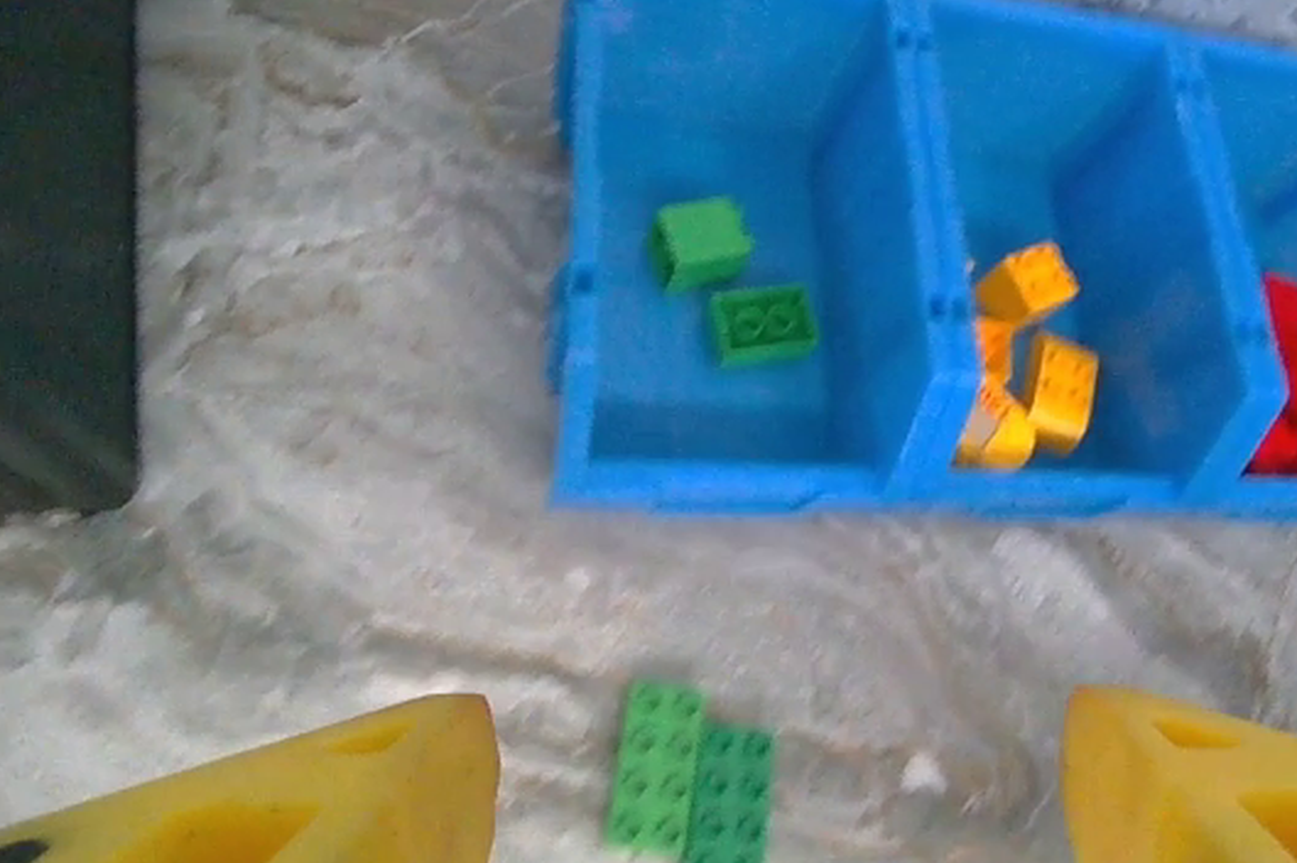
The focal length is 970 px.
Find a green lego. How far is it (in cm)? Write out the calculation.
Pixel: (697, 243)
Endpoints: (650, 253), (744, 232)
Span in pixels = sqrt((744 - 650)^2 + (253 - 232)^2) = 96 px
True span: about 4.7 cm
Distance from the camera = focal length * true span / span in pixels = 970 * 4.7 / 96 = 47.5 cm
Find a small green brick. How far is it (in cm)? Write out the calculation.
Pixel: (731, 810)
Endpoints: (692, 804), (767, 816)
Span in pixels = sqrt((767 - 692)^2 + (816 - 804)^2) = 76 px
True span: about 3.2 cm
Distance from the camera = focal length * true span / span in pixels = 970 * 3.2 / 76 = 40.8 cm
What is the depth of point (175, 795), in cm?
7.0
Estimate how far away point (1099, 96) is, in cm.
52.2
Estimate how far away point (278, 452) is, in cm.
41.0
